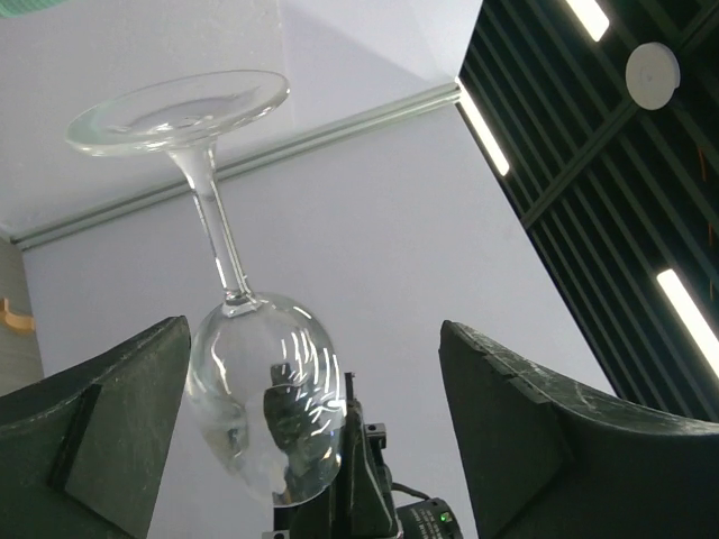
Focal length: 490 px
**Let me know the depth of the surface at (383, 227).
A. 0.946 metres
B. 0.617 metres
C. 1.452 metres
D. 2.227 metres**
A

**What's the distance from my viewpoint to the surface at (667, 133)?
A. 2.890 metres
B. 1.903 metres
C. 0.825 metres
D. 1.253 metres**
B

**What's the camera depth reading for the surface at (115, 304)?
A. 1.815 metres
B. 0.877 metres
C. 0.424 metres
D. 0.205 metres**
B

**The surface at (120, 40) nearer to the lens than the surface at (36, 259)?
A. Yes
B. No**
A

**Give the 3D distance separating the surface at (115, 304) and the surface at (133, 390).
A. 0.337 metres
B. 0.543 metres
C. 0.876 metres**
C

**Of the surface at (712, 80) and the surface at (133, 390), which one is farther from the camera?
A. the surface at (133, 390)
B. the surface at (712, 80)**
B

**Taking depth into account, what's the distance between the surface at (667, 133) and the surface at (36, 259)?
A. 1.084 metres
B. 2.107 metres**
B

